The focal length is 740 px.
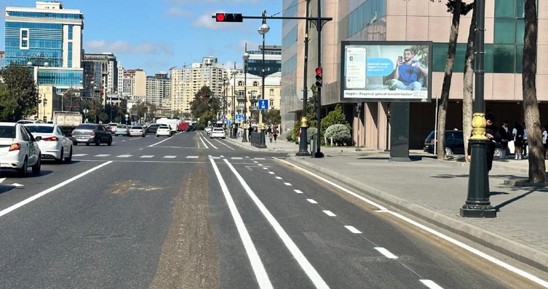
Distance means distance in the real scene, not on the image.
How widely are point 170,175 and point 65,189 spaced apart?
5785 millimetres

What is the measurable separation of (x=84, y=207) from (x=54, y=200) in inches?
55.9

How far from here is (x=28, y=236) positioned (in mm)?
10543

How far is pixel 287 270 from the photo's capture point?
8.50 m

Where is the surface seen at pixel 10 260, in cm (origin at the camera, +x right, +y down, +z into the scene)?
(-315, 138, 879)

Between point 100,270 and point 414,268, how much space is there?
3.67 metres

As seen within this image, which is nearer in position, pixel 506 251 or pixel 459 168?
pixel 506 251

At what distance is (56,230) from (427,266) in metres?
5.68

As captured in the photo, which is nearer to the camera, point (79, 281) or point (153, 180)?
point (79, 281)

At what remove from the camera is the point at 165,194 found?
55.9 feet

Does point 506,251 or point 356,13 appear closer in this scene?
point 506,251

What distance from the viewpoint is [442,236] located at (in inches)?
455

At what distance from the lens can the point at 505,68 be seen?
49.7m

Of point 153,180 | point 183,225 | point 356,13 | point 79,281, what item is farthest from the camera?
point 356,13

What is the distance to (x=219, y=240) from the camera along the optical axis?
10.5 m

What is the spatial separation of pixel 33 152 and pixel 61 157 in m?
5.44

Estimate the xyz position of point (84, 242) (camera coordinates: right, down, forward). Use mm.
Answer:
(-2631, 1356, 10200)

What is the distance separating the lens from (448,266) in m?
9.06

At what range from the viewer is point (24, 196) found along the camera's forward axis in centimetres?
1596

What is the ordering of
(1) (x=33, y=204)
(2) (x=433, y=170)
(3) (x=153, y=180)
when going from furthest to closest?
(2) (x=433, y=170) > (3) (x=153, y=180) > (1) (x=33, y=204)

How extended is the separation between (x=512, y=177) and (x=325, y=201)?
32.8 feet

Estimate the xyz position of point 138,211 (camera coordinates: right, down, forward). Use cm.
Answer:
(-253, 126, 1377)

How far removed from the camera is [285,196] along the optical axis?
682 inches
